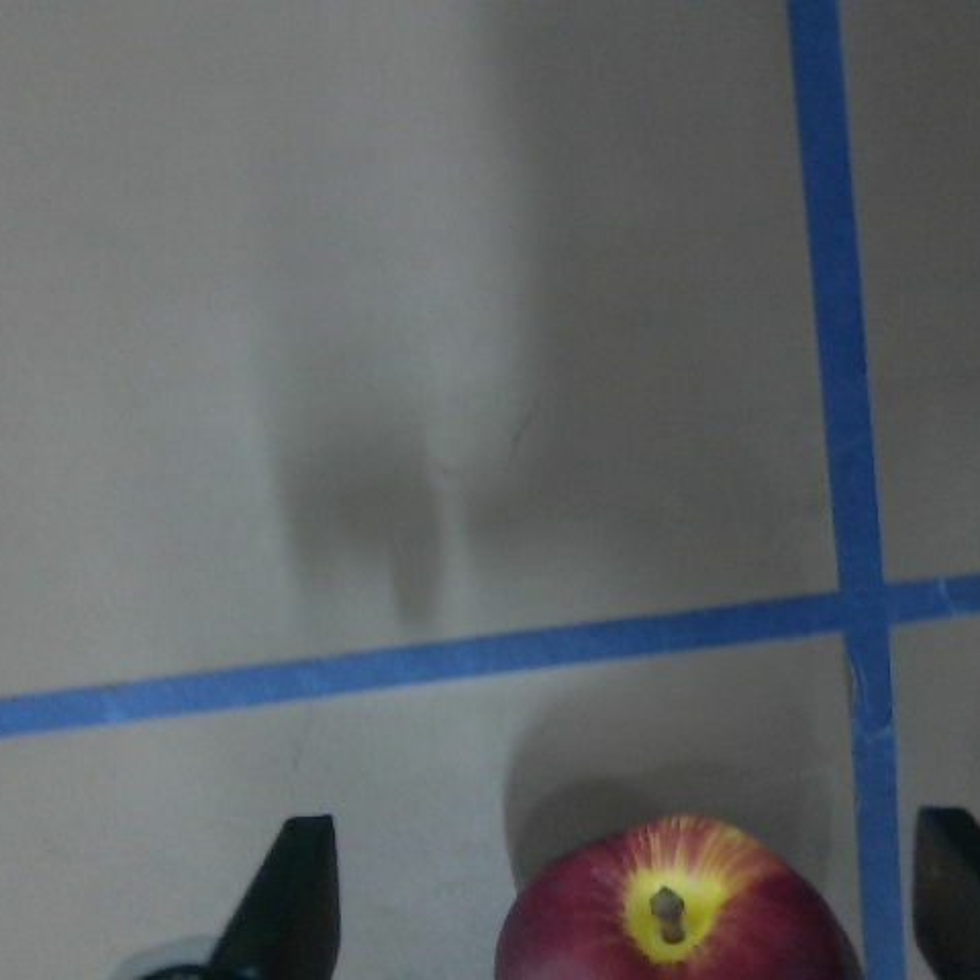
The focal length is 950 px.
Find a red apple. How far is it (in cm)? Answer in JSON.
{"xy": [678, 897], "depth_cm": 18.5}
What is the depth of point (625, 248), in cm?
19.4
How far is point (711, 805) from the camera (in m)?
0.22
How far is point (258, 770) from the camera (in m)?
0.22
